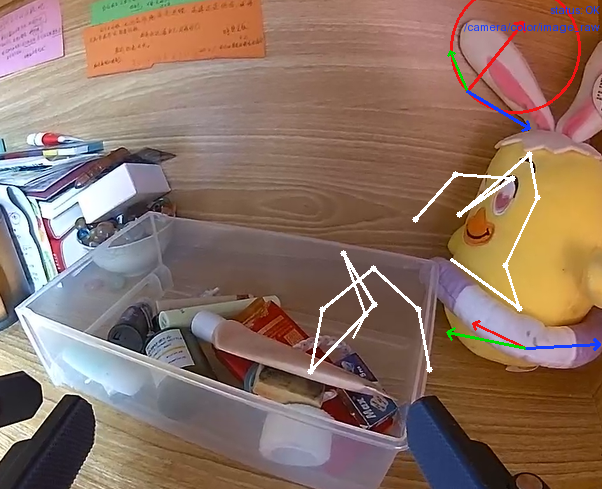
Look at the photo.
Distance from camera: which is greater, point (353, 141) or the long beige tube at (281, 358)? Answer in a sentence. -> Of the two, point (353, 141) and the long beige tube at (281, 358), the farther is point (353, 141).
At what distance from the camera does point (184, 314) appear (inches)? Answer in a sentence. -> In camera coordinates, point (184, 314) has a depth of 10.5 inches.
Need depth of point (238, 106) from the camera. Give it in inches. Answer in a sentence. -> The camera is separated from point (238, 106) by 14.5 inches.
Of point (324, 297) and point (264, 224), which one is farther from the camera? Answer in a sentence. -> Seen from the camera, of point (264, 224) and point (324, 297) the further one is point (264, 224).
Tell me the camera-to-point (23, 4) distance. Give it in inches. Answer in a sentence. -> The camera is separated from point (23, 4) by 13.0 inches.
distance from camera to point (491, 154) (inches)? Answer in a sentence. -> Point (491, 154) lies at roughly 13.2 inches from the camera.
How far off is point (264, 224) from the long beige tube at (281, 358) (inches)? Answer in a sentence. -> The long beige tube at (281, 358) and point (264, 224) are 8.9 inches apart.
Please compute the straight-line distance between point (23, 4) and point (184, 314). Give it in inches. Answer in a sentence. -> Point (184, 314) lies at a distance from point (23, 4) of about 17.5 inches.
